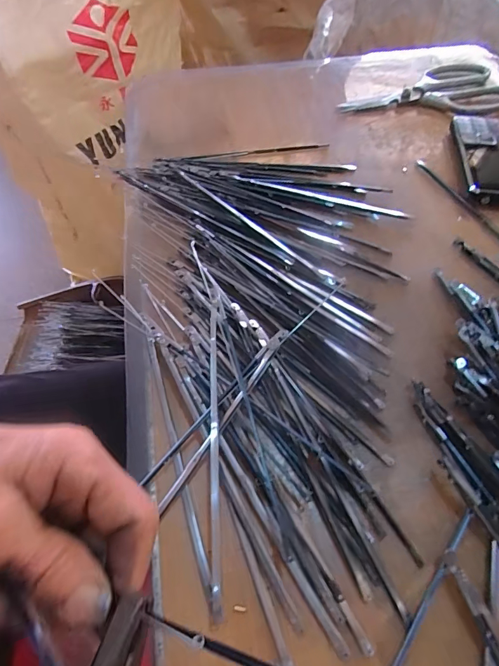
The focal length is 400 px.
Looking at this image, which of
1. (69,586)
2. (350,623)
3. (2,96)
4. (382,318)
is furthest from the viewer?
(2,96)

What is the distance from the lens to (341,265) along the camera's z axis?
32.8 centimetres

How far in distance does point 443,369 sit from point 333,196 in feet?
0.600

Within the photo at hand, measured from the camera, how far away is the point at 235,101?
46.2 centimetres

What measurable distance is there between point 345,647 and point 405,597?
0.133 ft

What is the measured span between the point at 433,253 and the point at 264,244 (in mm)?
144

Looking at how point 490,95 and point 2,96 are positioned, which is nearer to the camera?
point 490,95

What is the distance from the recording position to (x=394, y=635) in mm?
206

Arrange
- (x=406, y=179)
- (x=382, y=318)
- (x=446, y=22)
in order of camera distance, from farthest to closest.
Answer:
(x=446, y=22), (x=406, y=179), (x=382, y=318)

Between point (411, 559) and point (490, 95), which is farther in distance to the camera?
point (490, 95)

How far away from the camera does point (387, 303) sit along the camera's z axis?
1.021 ft

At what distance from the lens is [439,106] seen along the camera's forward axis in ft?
1.462

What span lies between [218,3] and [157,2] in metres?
0.130

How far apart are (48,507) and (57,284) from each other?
42.71 inches

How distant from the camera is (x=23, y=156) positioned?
0.725 m

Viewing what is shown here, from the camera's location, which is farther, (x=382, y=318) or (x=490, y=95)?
(x=490, y=95)

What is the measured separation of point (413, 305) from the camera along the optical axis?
0.311 metres

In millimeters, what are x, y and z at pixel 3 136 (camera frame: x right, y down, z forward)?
(-442, -353, 684)

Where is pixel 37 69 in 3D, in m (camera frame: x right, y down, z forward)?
(-0.320, -0.399, 0.573)

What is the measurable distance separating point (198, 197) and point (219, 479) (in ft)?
0.795

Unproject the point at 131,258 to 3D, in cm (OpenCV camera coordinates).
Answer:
(-9.8, -6.3, 32.4)

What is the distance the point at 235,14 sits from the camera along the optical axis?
0.738 meters

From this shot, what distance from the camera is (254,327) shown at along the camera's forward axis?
27.9cm
